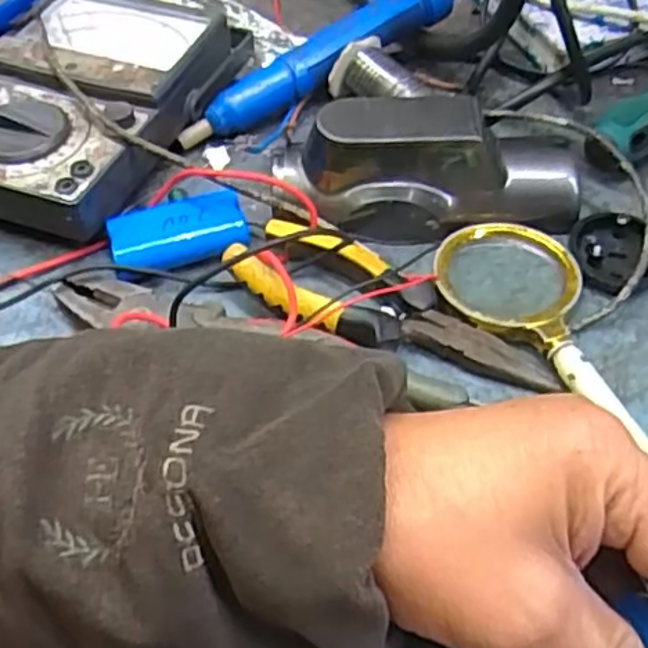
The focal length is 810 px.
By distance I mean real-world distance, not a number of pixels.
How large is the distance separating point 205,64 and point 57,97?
8.4 cm

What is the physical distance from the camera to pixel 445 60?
50.9 centimetres

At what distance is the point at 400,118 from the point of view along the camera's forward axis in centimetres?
39.5

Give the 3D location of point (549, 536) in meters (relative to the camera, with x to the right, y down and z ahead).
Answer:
(0.063, 0.059, 0.230)

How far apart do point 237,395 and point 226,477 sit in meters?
0.03

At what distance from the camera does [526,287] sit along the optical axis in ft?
1.27

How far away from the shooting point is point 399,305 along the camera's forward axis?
37.9 cm

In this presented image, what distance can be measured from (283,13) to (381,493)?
0.44 metres

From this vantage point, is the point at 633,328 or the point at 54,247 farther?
the point at 54,247

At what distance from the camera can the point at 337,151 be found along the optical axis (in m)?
0.40

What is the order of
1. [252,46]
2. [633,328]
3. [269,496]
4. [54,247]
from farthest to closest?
1. [252,46]
2. [54,247]
3. [633,328]
4. [269,496]

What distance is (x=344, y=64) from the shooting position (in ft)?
1.50

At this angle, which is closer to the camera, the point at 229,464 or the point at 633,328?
the point at 229,464

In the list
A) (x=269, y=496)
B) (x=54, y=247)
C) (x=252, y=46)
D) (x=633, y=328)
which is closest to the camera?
(x=269, y=496)

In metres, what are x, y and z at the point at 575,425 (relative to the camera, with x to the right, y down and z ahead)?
(0.072, 0.029, 0.235)

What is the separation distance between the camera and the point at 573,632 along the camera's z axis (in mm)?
232

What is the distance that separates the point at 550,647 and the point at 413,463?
0.201 feet

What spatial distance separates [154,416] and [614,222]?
0.880 ft

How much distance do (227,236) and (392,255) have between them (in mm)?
83

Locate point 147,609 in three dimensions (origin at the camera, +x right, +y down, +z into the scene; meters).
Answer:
(-0.051, 0.082, 0.243)

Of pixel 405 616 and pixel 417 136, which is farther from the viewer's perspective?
pixel 417 136

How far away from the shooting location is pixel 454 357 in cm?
36.4

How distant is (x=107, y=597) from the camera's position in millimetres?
246
